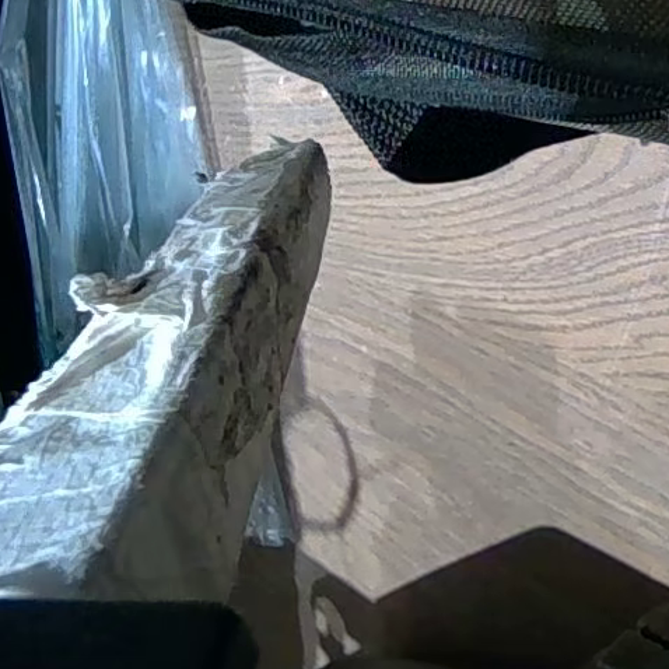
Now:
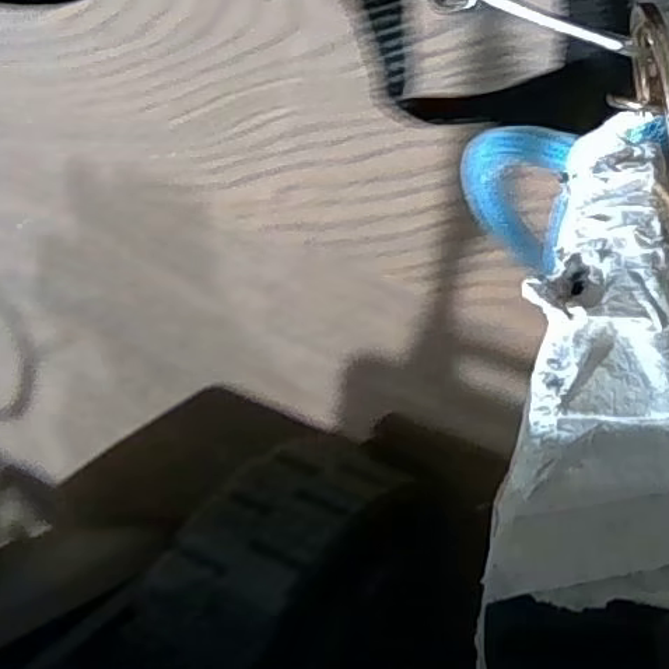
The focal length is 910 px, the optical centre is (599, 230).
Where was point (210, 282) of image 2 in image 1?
[551, 422]
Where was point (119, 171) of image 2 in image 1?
[464, 305]
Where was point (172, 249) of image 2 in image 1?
[513, 386]
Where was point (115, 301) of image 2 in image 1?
[448, 431]
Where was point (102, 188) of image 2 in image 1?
[446, 321]
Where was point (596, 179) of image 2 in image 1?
moved
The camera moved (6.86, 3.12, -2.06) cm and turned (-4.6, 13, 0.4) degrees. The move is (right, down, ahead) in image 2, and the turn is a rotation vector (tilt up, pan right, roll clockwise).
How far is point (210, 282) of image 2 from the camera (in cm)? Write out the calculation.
Match in image 1: (551, 422)
Lens distortion: small
Without the rotation = (551, 422) rotated by (4.6, -13, -0.4) degrees = (341, 353)
Disparity in x = 341 - 210 = 131 px
Pixels from centre = 341 - 599 = -258 px
Depth = (focal length · move right - pixels from centre · move ahead) / disparity = (910 · 6.86 - (-258) · (-2.06)) / 131 = (6242.6 - 531.48) / 131 = 5711.12 / 131 = 43.6 cm
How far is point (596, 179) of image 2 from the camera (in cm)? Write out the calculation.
Match in image 1: it moved, so can't triangulate
Depth by eye ≈ 10.9 cm
